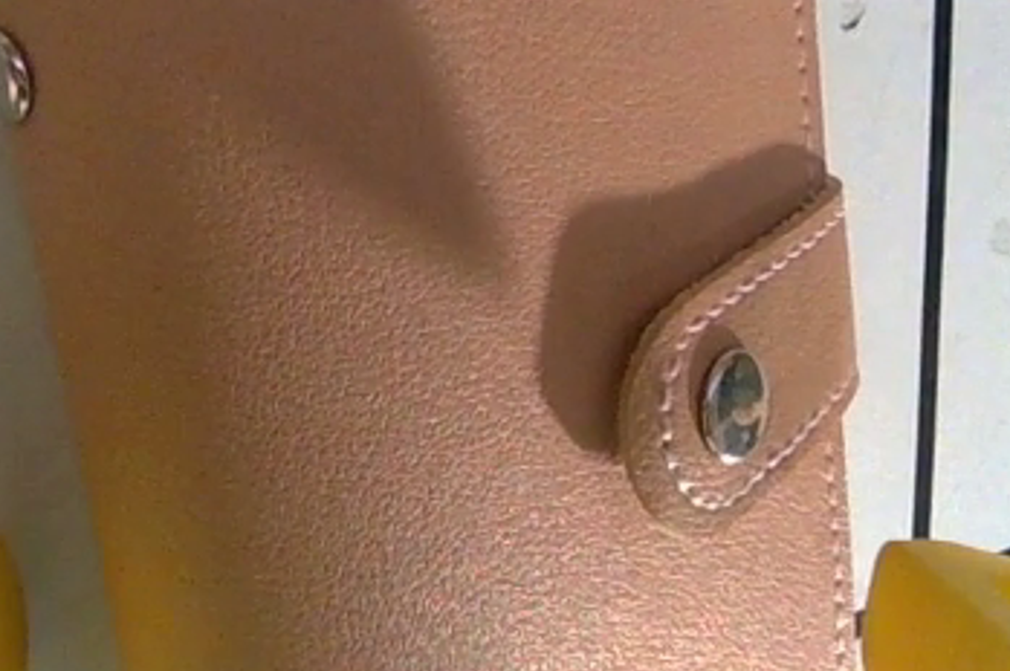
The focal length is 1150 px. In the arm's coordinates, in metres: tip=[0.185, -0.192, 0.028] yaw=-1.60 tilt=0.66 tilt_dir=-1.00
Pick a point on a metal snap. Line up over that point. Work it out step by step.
Metal snap: at (733, 403)
Spot straight below the gripper: (440, 593)
Offset right in the picture ≈ 0.025 m
Offset up in the picture ≈ 0.014 m
Picture right, in the arm's axes = (cos(yaw), sin(yaw)) = (cos(-1.60), sin(-1.60)) = (-0.029, -1.000)
Picture up, in the arm's axes = (-sin(yaw), cos(yaw)) = (1.000, -0.029)
Move = offset right * picture right + offset up * picture up = 0.025 * (-0.029, -1.000) + 0.014 * (1.000, -0.029) = (0.013, -0.025) m
Target = tip + move = (0.185, -0.192) + (0.013, -0.025) = (0.198, -0.217) m
Length of the move = sqrt(0.013^2 + (-0.025)^2) = 0.028 m
Lined up to begin with (within 0.02 m)? 0.028 >= 0.02, so no
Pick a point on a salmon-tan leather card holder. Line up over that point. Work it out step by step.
Salmon-tan leather card holder: at (438, 215)
Spot straight below the gripper: (440, 593)
Offset right in the picture ≈ -0.005 m
Offset up in the picture ≈ 0.032 m
Picture right, in the arm's axes = (cos(yaw), sin(yaw)) = (cos(-1.60), sin(-1.60)) = (-0.029, -1.000)
Picture up, in the arm's axes = (-sin(yaw), cos(yaw)) = (1.000, -0.029)
Move = offset right * picture right + offset up * picture up = -0.005 * (-0.029, -1.000) + 0.032 * (1.000, -0.029) = (0.032, 0.004) m
Target = tip + move = (0.185, -0.192) + (0.032, 0.004) = (0.217, -0.188) m
Length of the move = sqrt(0.032^2 + 0.004^2) = 0.032 m
Lined up to begin with (within 0.02 m)? 0.032 >= 0.02, so no
